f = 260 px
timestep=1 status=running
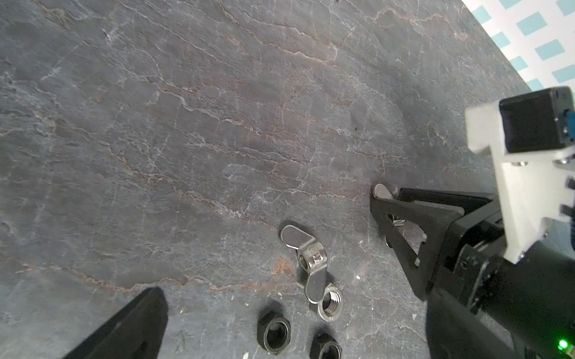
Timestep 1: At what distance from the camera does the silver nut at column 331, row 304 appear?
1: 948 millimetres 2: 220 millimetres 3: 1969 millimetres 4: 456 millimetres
2: 220 millimetres
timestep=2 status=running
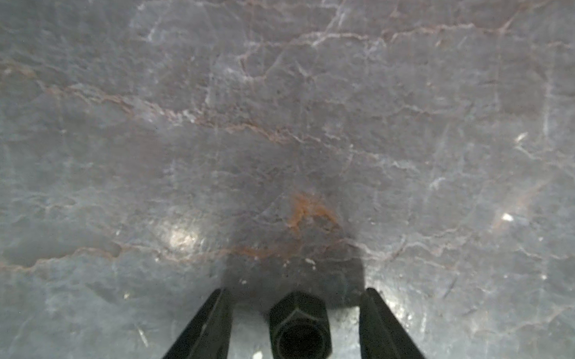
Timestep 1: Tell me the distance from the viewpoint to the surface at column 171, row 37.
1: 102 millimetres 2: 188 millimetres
2: 188 millimetres
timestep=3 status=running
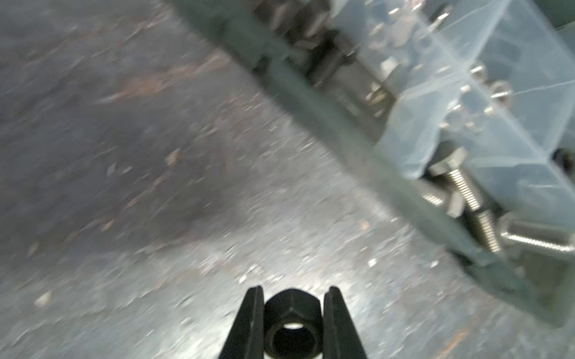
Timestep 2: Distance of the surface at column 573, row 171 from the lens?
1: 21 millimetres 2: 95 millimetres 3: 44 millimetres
2: 95 millimetres
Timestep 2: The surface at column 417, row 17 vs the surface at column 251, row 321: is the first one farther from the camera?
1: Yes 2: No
2: No
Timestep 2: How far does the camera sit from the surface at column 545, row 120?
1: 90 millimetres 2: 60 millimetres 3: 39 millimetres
1: 90 millimetres
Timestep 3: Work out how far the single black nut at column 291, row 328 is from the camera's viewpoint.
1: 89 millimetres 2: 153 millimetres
1: 89 millimetres
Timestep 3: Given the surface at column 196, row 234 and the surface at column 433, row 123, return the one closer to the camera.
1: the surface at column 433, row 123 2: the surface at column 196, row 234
1: the surface at column 433, row 123
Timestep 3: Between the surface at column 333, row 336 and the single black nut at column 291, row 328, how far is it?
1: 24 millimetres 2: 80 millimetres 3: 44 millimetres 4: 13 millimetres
1: 24 millimetres
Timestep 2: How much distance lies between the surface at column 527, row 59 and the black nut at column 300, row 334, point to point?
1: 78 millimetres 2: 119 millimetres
2: 119 millimetres
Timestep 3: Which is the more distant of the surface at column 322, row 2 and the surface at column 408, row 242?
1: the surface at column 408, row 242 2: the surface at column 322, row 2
1: the surface at column 408, row 242
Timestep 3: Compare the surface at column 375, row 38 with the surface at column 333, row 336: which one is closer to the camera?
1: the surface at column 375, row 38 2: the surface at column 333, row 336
2: the surface at column 333, row 336
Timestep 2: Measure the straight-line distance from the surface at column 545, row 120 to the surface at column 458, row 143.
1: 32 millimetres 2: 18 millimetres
1: 32 millimetres
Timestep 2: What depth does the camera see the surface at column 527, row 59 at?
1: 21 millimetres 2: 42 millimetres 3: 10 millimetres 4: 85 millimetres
4: 85 millimetres
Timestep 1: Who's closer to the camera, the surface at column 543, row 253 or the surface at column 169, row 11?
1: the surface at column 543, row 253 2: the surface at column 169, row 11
1: the surface at column 543, row 253
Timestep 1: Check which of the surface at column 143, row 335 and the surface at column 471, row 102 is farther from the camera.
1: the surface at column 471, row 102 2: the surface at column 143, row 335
1: the surface at column 471, row 102
